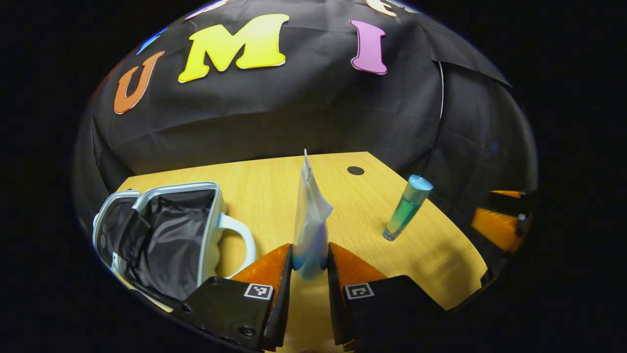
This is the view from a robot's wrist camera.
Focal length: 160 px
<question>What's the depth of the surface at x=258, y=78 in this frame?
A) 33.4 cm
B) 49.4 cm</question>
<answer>A) 33.4 cm</answer>
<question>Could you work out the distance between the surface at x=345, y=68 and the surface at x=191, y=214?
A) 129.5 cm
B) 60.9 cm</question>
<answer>B) 60.9 cm</answer>
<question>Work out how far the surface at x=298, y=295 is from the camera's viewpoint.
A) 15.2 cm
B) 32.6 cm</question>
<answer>A) 15.2 cm</answer>
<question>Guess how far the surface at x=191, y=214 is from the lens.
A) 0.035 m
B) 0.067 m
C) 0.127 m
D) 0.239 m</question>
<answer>D) 0.239 m</answer>
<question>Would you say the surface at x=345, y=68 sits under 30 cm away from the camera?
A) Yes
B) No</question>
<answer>B) No</answer>
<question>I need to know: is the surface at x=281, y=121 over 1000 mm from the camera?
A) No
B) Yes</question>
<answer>A) No</answer>
